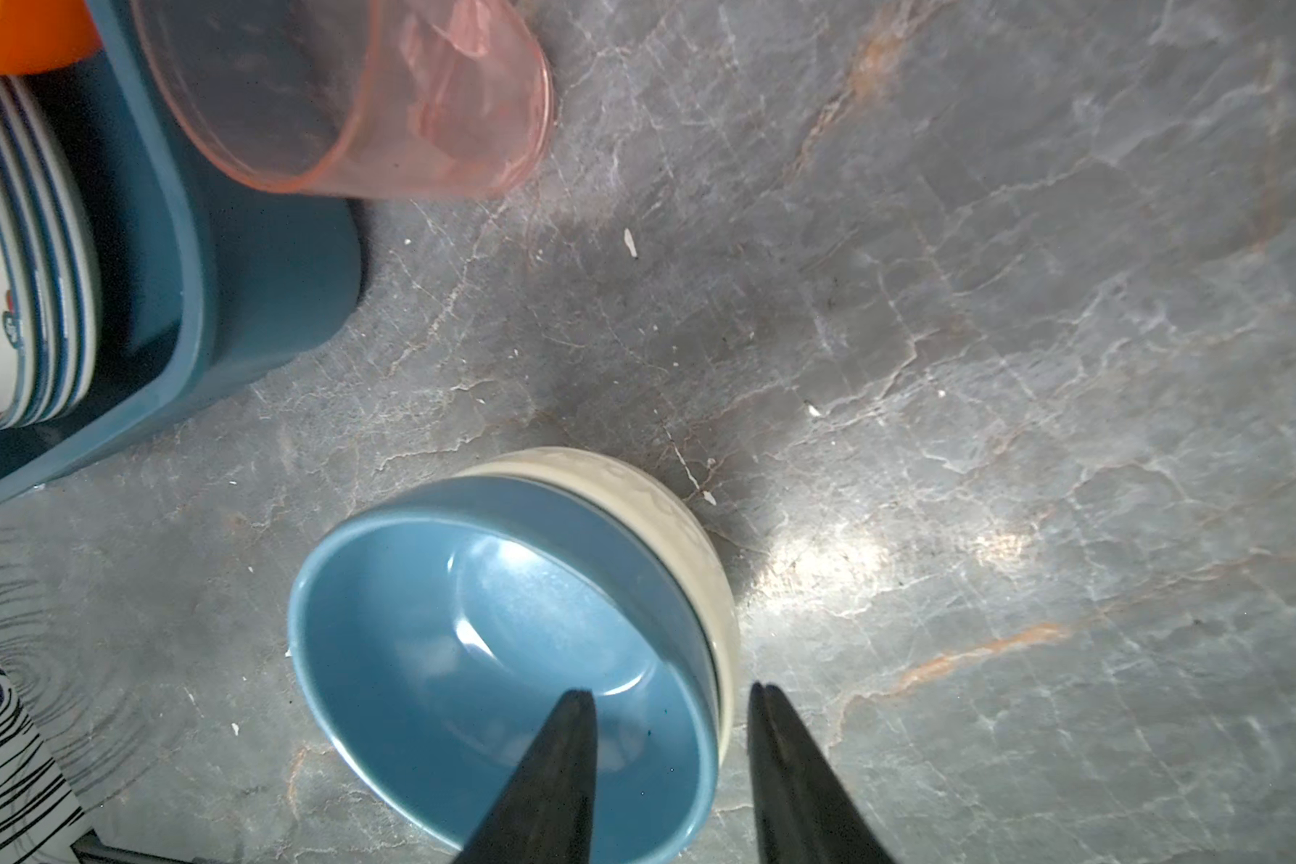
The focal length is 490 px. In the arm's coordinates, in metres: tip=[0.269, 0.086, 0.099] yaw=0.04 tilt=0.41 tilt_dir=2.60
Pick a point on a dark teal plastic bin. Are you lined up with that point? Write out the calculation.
Dark teal plastic bin: pixel (228, 264)
Going straight down, the gripper lands at: (683, 665)
Error right in the picture: about -0.144 m
Error up in the picture: about 0.082 m
Picture right, in the arm's axes = (cos(yaw), sin(yaw)) = (cos(0.04), sin(0.04)) = (0.999, 0.040)
Picture up, in the arm's axes = (-sin(yaw), cos(yaw)) = (-0.040, 0.999)
Move = error right * picture right + error up * picture up = -0.144 * (0.999, 0.040) + 0.082 * (-0.040, 0.999) = (-0.147, 0.076) m
New position = tip + move = (0.269, 0.086) + (-0.147, 0.076) = (0.122, 0.162) m
Distance to move = sqrt((-0.147)^2 + 0.076^2) = 0.165 m
Lined up (within 0.02 m)? 0.165 >= 0.02, so no
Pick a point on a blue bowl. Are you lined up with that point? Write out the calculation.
Blue bowl: pixel (479, 596)
Going straight down, the gripper lands at: (683, 665)
Error right in the picture: about -0.082 m
Error up in the picture: about -0.019 m (measured in the arm's xy plane; from this camera angle, the point appears above the landing spot)
Picture right, in the arm's axes = (cos(yaw), sin(yaw)) = (cos(0.04), sin(0.04)) = (0.999, 0.040)
Picture up, in the arm's axes = (-sin(yaw), cos(yaw)) = (-0.040, 0.999)
Move = error right * picture right + error up * picture up = -0.082 * (0.999, 0.040) + (-0.019) * (-0.040, 0.999) = (-0.081, -0.022) m
New position = tip + move = (0.269, 0.086) + (-0.081, -0.022) = (0.188, 0.064) m
Distance to move = sqrt((-0.081)^2 + (-0.022)^2) = 0.084 m
Lined up (within 0.02 m)? 0.084 >= 0.02, so no
